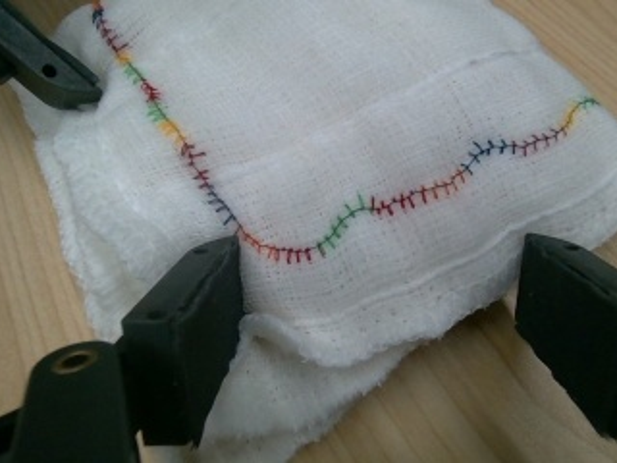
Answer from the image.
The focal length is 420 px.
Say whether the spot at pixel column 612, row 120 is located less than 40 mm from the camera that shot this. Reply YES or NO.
NO
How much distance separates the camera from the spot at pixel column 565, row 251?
roughly 75 mm
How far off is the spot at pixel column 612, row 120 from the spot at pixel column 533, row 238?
roughly 36 mm
